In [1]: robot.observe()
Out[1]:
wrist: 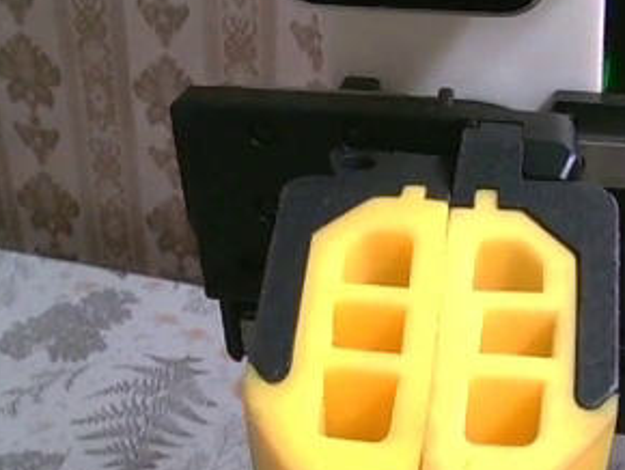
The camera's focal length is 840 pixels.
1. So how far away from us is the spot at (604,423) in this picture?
Somewhere near 10.2 centimetres.
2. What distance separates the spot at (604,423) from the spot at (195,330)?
Roughly 67.7 centimetres in a straight line.
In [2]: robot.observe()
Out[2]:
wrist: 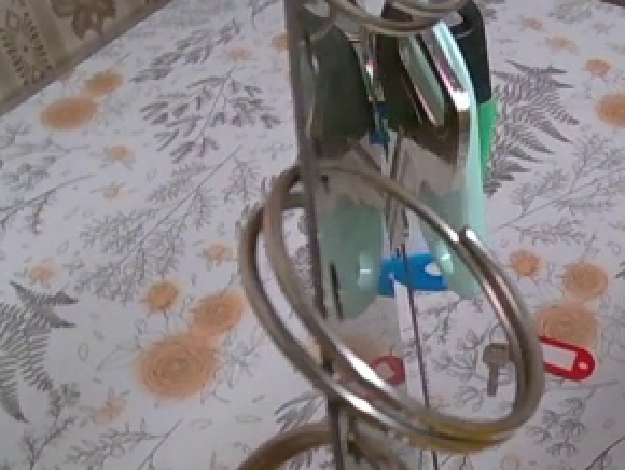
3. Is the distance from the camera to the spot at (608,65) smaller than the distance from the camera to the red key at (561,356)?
nope
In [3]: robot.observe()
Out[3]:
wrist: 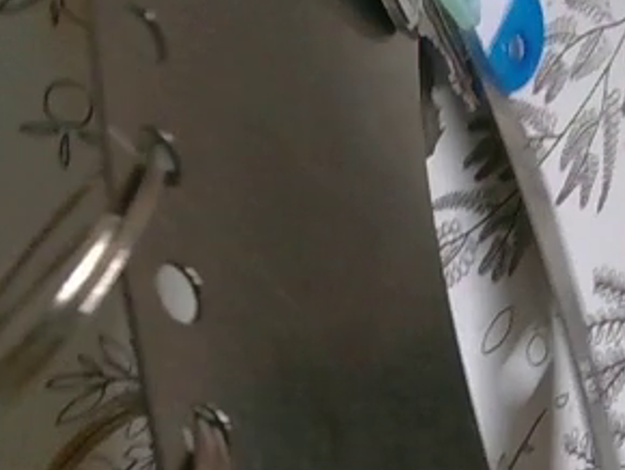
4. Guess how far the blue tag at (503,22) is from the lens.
About 15.2 centimetres from the camera.
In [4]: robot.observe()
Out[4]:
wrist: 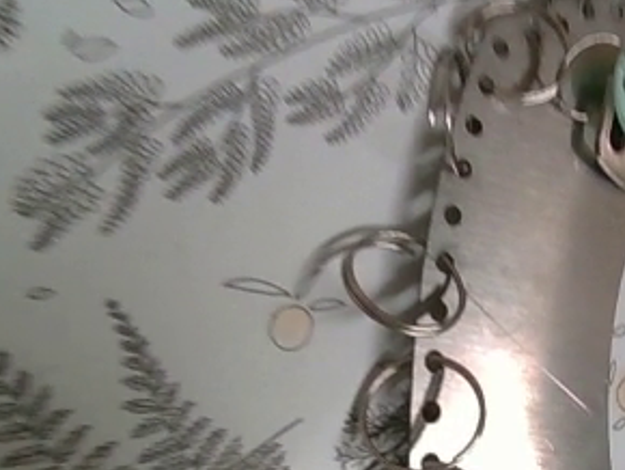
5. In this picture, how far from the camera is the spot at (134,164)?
It's about 14.3 centimetres away.
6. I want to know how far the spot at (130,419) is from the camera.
Depth: 13.5 centimetres.
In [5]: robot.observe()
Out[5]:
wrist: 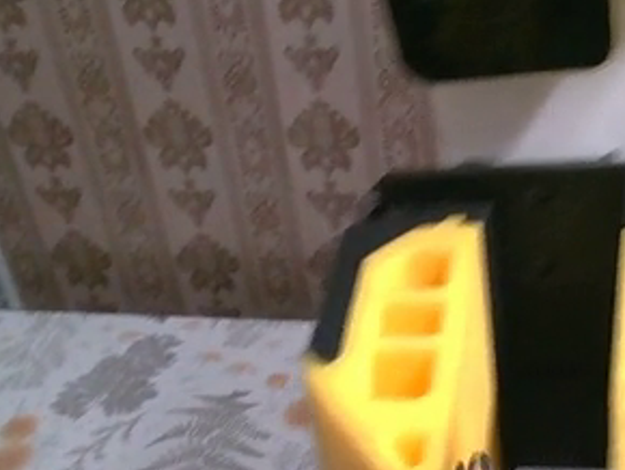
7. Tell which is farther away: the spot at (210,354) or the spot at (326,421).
That would be the spot at (210,354).
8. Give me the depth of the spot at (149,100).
Depth: 82.6 centimetres.
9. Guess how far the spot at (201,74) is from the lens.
It's roughly 79.9 centimetres from the lens.
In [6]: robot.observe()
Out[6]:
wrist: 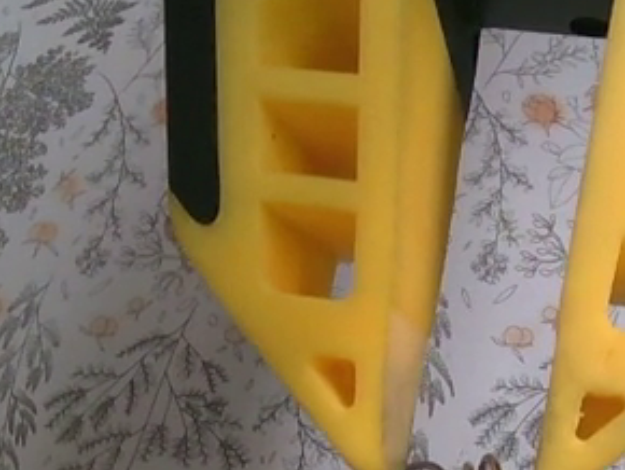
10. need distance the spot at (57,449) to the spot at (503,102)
About 27.9 centimetres, straight-line.
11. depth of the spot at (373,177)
Close to 9.1 centimetres.
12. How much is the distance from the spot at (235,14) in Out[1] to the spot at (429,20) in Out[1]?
I'd say 64.6 centimetres.
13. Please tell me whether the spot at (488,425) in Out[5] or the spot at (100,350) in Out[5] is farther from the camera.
The more distant is the spot at (100,350) in Out[5].
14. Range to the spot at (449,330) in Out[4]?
The depth is 16.0 centimetres.
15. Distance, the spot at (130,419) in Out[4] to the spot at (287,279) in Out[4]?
Straight line: 3.6 centimetres.
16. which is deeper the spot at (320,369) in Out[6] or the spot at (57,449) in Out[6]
The spot at (57,449) in Out[6] is deeper.
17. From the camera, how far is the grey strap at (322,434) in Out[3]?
It's roughly 7.9 centimetres from the lens.
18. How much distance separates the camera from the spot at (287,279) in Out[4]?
It's roughly 15.1 centimetres from the lens.
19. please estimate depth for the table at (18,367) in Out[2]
Somewhere near 50.1 centimetres.
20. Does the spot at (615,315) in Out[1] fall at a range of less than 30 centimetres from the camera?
yep
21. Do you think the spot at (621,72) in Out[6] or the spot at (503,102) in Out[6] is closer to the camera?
The spot at (621,72) in Out[6], by the look of it.
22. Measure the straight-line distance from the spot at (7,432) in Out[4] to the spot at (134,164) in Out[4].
I get 4.5 centimetres.
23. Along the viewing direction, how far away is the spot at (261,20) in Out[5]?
Its depth is about 75.8 centimetres.
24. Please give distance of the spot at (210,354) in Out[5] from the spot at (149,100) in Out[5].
Roughly 24.0 centimetres.
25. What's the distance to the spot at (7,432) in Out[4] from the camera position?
I'd say 12.7 centimetres.
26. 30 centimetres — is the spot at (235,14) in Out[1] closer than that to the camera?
nope
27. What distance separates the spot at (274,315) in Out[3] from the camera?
8.2 centimetres from the camera.
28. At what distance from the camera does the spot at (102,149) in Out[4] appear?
Roughly 14.1 centimetres.
